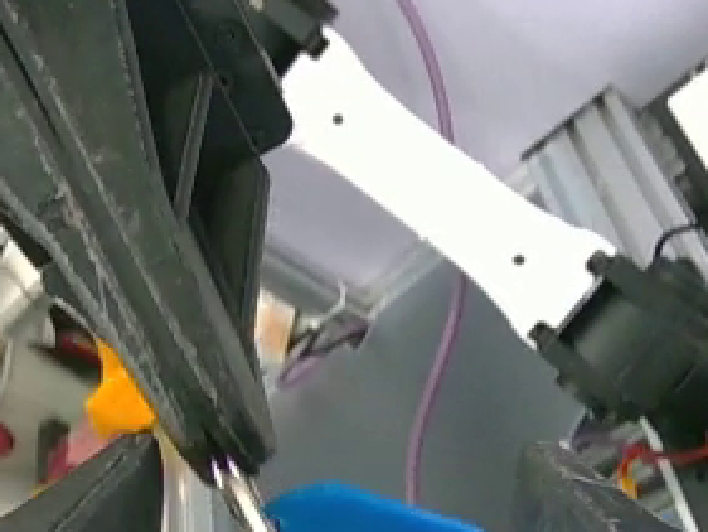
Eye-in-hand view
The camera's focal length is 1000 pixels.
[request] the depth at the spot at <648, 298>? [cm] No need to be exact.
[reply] ~50 cm
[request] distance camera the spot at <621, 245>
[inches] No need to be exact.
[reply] ~28 in
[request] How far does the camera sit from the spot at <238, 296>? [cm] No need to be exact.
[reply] ~18 cm
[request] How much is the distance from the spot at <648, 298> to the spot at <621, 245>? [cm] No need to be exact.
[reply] ~22 cm
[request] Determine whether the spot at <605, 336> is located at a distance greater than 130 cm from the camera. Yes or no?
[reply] No
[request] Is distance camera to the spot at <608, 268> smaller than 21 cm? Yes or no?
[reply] No
